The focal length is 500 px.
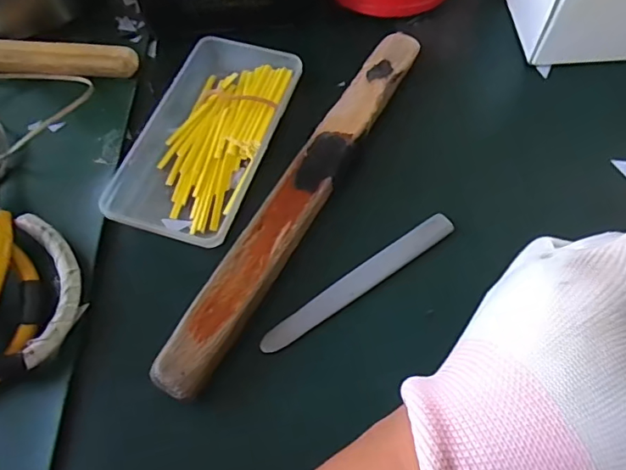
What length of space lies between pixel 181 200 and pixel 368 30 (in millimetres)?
200

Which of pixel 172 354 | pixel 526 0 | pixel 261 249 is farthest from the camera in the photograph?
pixel 526 0

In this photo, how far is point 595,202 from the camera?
31.1 centimetres

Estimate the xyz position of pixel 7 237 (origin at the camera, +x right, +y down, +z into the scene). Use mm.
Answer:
(-179, 2, 295)

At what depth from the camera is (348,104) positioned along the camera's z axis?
0.329 meters

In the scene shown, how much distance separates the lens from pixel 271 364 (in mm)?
275

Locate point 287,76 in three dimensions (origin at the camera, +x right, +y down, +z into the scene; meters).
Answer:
(-0.018, -0.110, 0.351)

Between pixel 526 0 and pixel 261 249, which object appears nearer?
pixel 261 249

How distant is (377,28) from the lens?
0.392 m

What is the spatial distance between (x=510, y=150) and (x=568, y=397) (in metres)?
0.212

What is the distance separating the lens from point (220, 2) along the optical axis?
366mm

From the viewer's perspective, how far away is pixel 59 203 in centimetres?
31.1

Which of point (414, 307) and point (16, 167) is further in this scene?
point (16, 167)

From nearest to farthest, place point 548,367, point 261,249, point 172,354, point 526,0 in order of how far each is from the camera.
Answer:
point 548,367 → point 172,354 → point 261,249 → point 526,0

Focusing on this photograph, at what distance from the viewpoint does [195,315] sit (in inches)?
10.34

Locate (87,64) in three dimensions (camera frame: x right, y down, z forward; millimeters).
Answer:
(-161, -121, 360)

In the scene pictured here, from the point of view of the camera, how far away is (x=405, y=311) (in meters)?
0.287

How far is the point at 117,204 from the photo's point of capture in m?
0.303

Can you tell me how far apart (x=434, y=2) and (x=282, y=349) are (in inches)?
11.32

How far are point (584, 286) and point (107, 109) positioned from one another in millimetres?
319

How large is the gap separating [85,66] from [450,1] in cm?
28.3

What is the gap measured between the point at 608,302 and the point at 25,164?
0.346 meters

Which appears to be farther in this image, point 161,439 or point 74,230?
point 74,230
